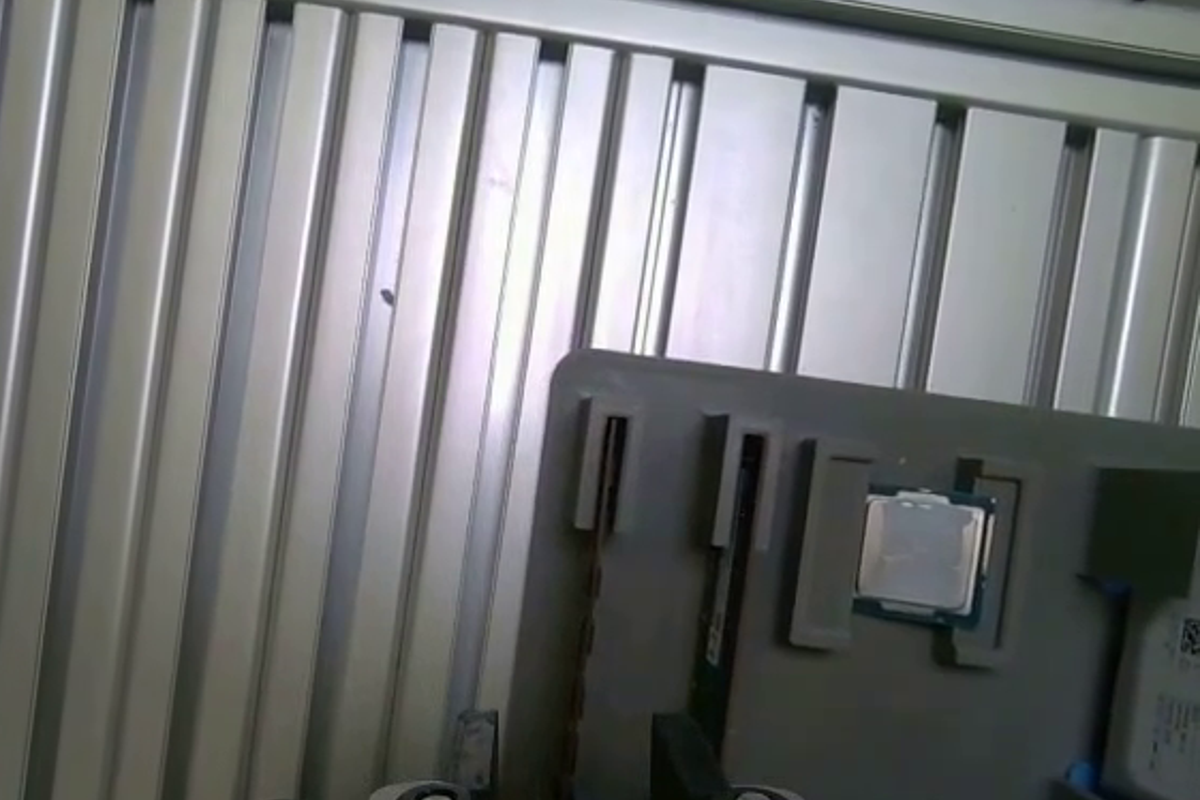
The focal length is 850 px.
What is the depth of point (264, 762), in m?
0.24
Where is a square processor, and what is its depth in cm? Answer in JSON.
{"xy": [927, 542], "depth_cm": 23.2}
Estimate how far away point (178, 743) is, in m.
0.24
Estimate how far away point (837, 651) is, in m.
0.24
